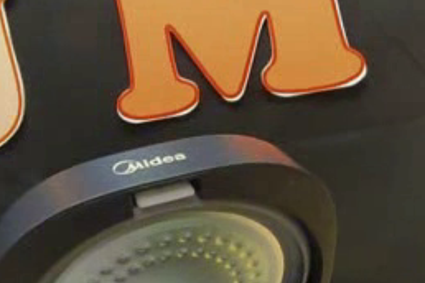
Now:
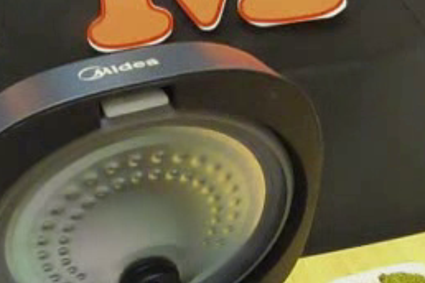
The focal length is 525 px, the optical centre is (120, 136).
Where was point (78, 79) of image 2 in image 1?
[113, 173]
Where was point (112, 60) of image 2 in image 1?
[144, 154]
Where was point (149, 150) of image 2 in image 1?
[177, 232]
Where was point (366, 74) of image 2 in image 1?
[385, 138]
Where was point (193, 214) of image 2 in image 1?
out of view
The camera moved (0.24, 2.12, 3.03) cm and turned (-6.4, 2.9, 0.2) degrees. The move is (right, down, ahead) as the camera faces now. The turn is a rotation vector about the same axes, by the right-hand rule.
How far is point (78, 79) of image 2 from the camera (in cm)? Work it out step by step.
In image 1: (113, 173)
Lens distortion: too large to triangulate
Estimated depth ~ 23.8 cm
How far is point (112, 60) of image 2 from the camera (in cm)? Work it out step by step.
In image 1: (144, 154)
Lens distortion: too large to triangulate
Estimated depth ~ 24.6 cm
